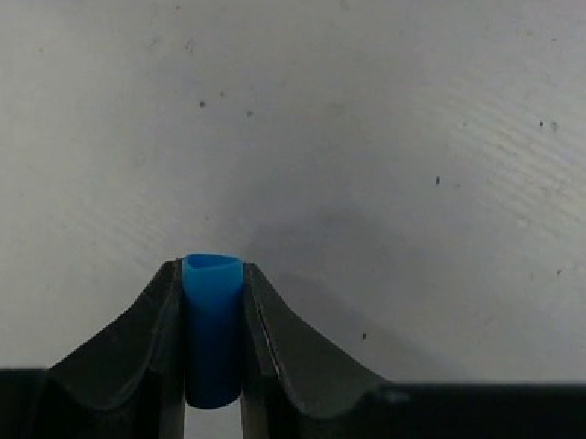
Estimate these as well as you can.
How far is the fingertip position from the blue cap at (213,280)? Answer: 25 millimetres
